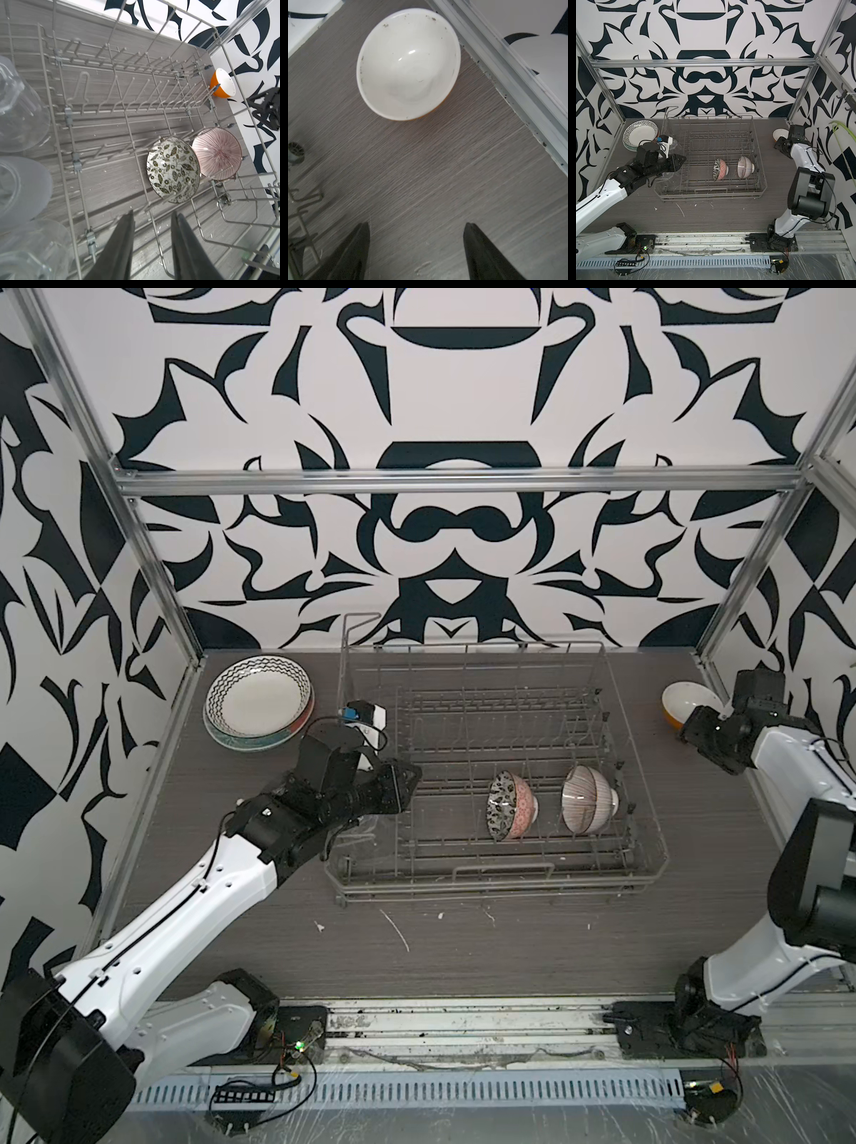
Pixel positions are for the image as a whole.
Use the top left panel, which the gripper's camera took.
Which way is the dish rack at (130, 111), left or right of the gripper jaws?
Left.
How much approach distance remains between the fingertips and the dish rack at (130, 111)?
11.9 in forward.
